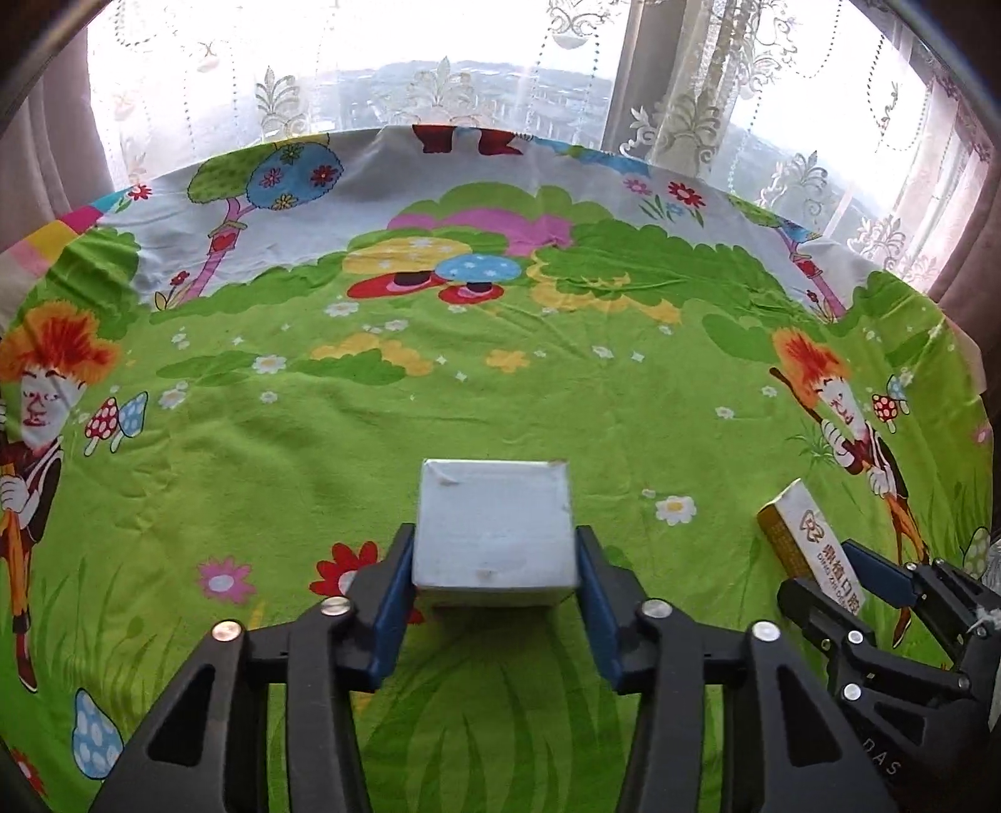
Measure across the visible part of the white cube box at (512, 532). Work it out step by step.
Real size ≈ 4.3 cm
Opposite edges: (416, 531), (574, 534)
Size in pixels = sqrt((574 - 416)^2 + (534 - 531)^2) = 158 px
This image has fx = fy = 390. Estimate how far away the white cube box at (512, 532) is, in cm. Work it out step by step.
Distance = focal length * real size / size in pixels = 390 * 4.3 / 158 = 10.6 cm
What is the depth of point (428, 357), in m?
0.19
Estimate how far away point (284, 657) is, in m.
0.06
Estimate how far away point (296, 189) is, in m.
0.27
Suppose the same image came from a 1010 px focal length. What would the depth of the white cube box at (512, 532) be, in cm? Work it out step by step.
Distance = focal length * real size / size in pixels = 1010 * 4.3 / 158 = 27.5 cm
